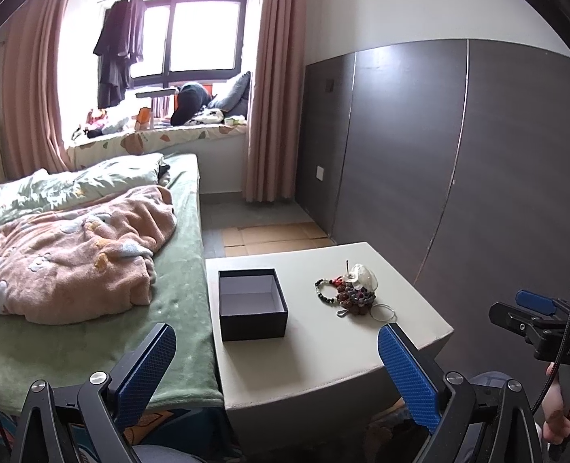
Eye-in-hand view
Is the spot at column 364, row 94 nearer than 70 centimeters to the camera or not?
Nope.
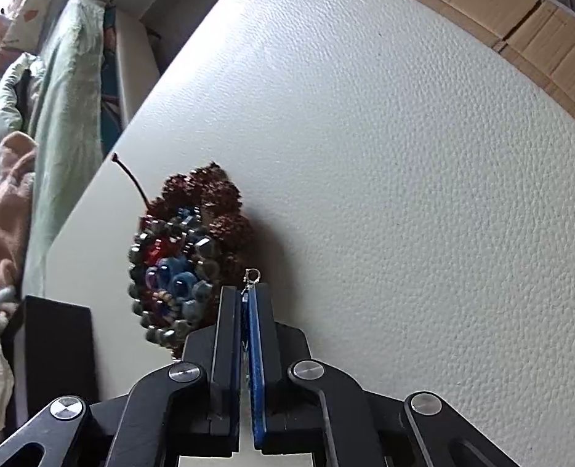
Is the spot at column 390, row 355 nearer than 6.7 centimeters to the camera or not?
Nope.
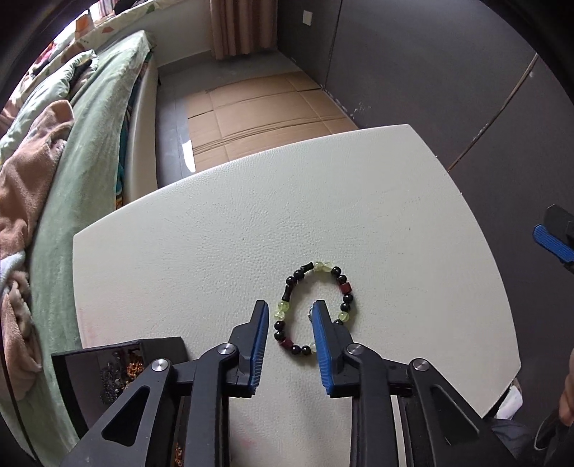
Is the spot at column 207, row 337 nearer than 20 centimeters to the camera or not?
Yep.
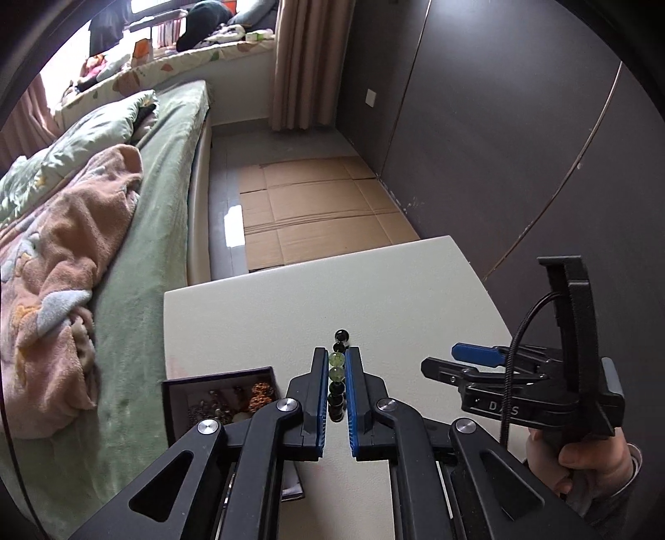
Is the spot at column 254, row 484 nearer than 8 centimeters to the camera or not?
Yep.
